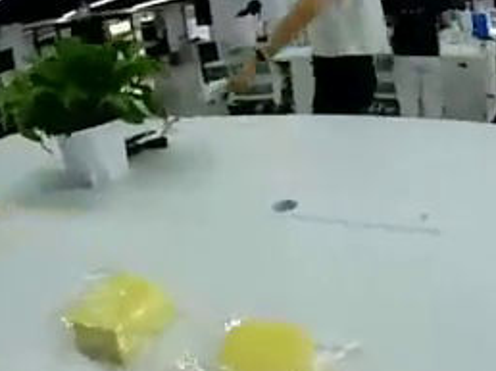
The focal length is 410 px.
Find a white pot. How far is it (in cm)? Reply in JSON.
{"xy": [93, 152], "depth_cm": 83.0}
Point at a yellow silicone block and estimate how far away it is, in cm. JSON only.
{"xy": [268, 370], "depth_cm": 29.1}
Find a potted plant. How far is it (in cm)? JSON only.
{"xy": [75, 97], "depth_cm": 72.4}
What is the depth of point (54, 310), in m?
0.473
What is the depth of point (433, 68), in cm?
226.3
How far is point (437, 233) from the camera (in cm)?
46.3
